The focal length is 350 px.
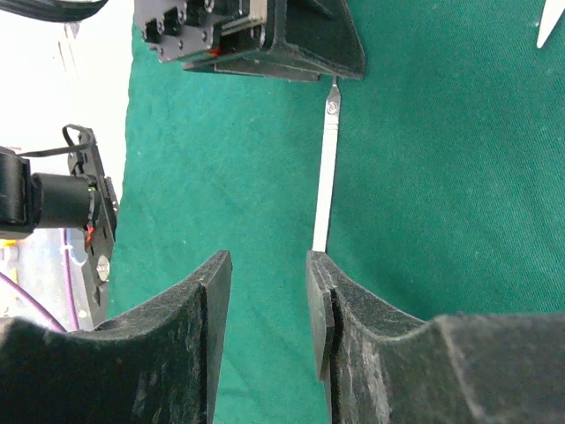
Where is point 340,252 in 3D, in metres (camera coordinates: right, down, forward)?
(0.032, 0.022, 0.198)

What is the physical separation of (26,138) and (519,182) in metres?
0.757

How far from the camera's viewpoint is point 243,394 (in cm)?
24.6

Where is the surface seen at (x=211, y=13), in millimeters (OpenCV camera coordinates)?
(-25, -68, 117)

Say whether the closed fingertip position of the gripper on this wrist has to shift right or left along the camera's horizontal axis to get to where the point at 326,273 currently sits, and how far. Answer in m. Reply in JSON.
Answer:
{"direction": "right", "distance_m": 0.020}

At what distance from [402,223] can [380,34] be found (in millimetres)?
102

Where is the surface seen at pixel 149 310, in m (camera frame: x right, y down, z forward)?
(-0.033, 0.023, 0.084)

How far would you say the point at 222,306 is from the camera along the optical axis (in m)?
0.125

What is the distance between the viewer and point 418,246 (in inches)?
6.69

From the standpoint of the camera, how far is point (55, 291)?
0.513 metres

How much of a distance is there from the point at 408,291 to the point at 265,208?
106mm

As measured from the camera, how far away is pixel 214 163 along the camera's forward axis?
10.60 inches

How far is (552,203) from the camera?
13.6 cm

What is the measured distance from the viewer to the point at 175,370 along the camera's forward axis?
6.8cm

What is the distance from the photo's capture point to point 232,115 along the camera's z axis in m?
0.258

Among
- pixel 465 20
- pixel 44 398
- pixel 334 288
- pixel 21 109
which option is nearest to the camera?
pixel 44 398

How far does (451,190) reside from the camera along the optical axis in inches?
6.34

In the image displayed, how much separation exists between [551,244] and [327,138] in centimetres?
12.0

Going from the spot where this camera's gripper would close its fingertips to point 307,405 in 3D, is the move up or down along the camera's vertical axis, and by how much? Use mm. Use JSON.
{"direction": "down", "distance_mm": 98}

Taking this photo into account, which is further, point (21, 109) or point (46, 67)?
point (21, 109)

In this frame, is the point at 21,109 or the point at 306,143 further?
the point at 21,109

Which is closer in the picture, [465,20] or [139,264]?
[465,20]

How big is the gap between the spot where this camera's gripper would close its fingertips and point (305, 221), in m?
0.069

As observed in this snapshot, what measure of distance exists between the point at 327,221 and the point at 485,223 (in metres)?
0.082

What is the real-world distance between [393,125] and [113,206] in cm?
34.0

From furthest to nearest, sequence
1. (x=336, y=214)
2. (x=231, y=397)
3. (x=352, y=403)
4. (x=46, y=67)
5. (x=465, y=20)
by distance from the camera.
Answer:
(x=46, y=67) > (x=231, y=397) > (x=336, y=214) > (x=465, y=20) > (x=352, y=403)

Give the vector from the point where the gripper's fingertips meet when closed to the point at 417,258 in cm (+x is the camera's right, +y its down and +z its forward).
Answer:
(7.2, 0.4, 2.1)
